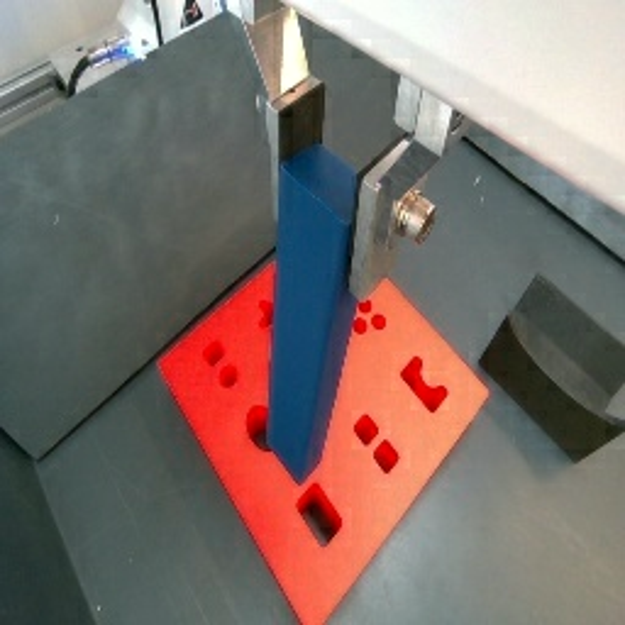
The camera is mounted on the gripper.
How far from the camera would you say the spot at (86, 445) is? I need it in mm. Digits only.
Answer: 391
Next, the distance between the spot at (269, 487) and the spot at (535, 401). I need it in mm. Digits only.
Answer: 278
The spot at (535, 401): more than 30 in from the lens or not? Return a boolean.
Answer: False
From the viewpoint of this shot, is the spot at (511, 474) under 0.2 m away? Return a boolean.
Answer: False
